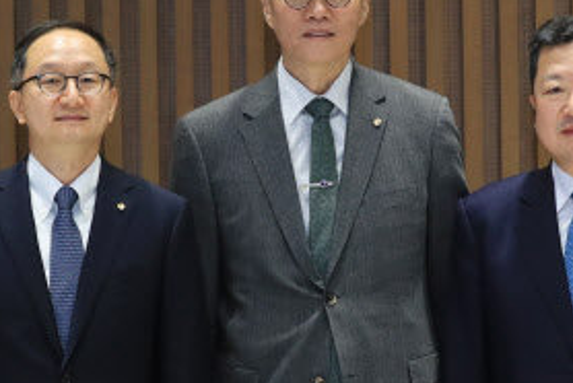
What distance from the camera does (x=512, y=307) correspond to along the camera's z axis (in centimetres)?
244

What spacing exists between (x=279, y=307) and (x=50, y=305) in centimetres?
38

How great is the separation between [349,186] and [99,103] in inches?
17.4

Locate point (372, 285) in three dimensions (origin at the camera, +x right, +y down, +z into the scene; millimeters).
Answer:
(145, 159, 2541)

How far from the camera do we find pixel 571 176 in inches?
98.8

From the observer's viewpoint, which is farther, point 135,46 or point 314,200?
point 135,46

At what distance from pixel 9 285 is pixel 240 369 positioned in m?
0.41

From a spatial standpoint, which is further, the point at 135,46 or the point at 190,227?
the point at 135,46

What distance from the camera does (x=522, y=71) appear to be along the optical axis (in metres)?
4.14

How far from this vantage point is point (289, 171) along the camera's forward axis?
259 centimetres

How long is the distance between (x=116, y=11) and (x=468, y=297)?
1.98 m

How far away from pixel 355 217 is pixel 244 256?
20cm

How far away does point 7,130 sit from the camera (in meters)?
4.18

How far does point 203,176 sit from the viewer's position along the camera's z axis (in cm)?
263

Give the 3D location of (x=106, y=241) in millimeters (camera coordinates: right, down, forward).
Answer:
(-296, 83, 2480)

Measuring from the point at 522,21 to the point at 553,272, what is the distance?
1.82 meters

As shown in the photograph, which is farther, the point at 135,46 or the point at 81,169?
the point at 135,46

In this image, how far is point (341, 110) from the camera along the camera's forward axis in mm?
2650

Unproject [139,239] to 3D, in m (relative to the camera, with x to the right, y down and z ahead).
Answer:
(-0.24, 0.08, 2.48)

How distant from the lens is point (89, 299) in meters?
2.44

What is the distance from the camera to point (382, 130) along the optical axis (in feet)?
8.61
